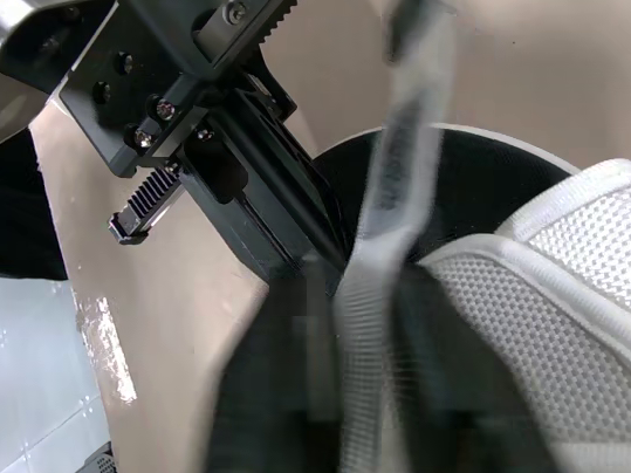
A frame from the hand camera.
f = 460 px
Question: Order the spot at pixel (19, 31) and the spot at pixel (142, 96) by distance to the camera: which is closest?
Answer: The spot at pixel (19, 31)

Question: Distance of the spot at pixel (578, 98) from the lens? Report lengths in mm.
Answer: 129 millimetres

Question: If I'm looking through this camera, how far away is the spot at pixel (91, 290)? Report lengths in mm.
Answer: 254 millimetres

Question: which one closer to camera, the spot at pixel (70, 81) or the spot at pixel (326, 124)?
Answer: The spot at pixel (70, 81)

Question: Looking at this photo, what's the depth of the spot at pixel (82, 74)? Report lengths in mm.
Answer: 113 millimetres

